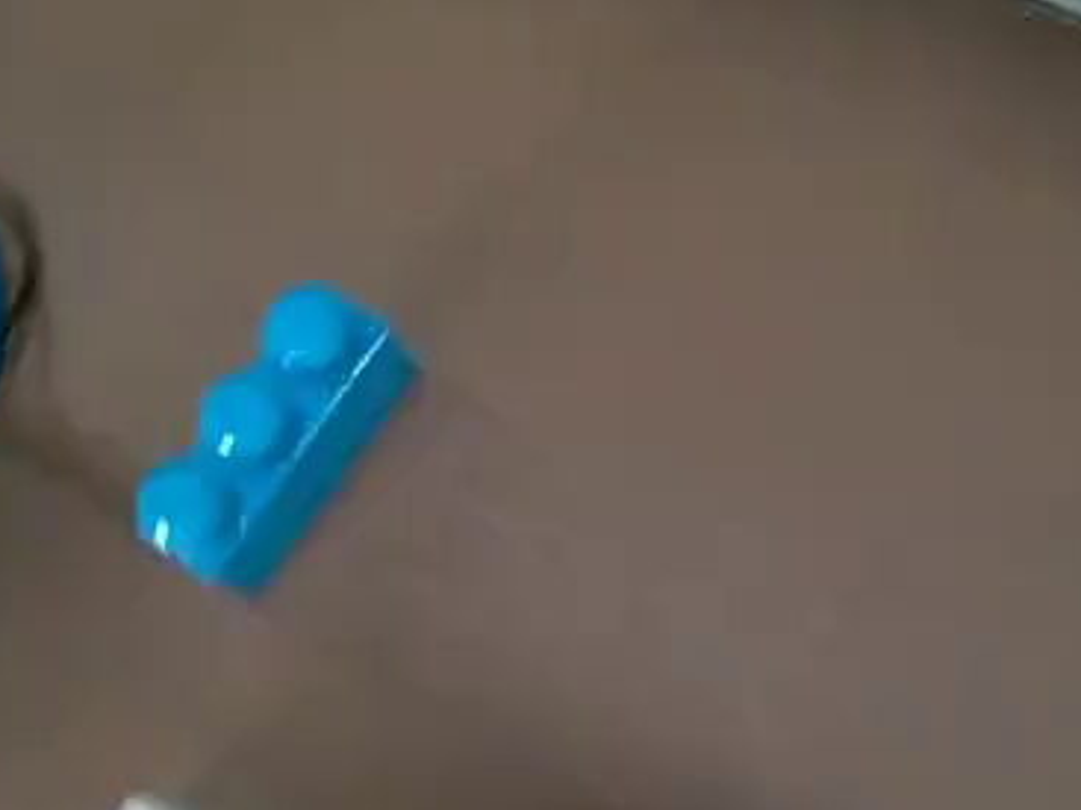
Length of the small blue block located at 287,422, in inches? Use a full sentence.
The longest side of the small blue block located at 287,422 is approximately 3.7 inches.

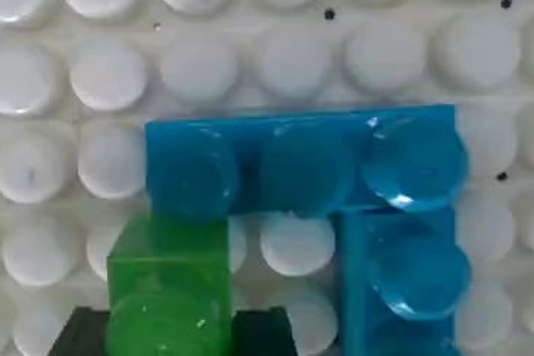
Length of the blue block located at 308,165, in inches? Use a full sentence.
The longest side of the blue block located at 308,165 is approximately 3.5 inches.

